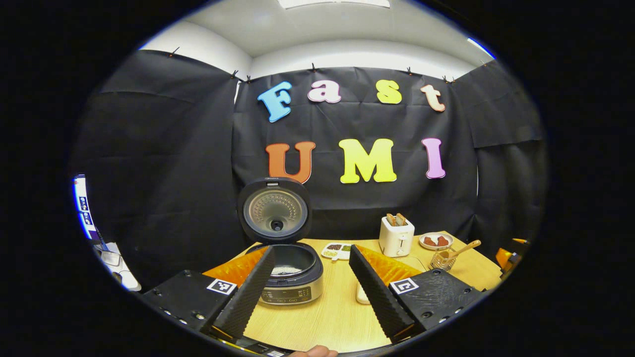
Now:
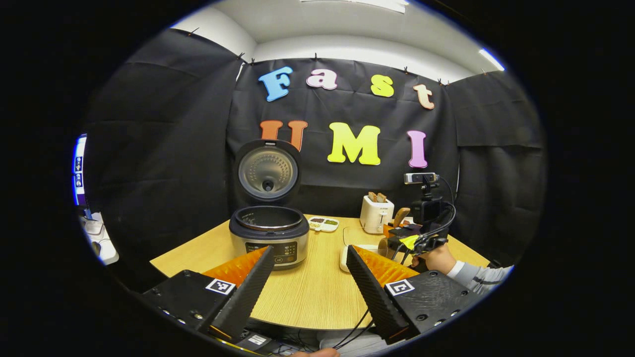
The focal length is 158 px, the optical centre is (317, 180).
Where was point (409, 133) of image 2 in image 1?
[423, 141]
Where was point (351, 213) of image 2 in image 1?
[370, 234]
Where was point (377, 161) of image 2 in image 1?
[393, 177]
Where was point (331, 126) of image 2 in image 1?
[341, 144]
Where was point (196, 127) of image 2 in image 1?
[199, 157]
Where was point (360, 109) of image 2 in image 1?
[369, 121]
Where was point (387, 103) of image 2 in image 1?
[396, 111]
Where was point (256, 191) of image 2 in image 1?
[266, 230]
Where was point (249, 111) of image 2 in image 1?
[252, 135]
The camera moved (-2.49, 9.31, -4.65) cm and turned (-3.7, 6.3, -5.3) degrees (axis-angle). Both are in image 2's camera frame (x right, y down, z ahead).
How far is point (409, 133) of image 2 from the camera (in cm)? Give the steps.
Same point in image 1: (423, 141)
Lens distortion: too large to triangulate
Estimated depth ≈ 84.8 cm
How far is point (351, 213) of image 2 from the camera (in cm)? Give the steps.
Same point in image 1: (370, 234)
Lens distortion: too large to triangulate
Estimated depth ≈ 96.4 cm
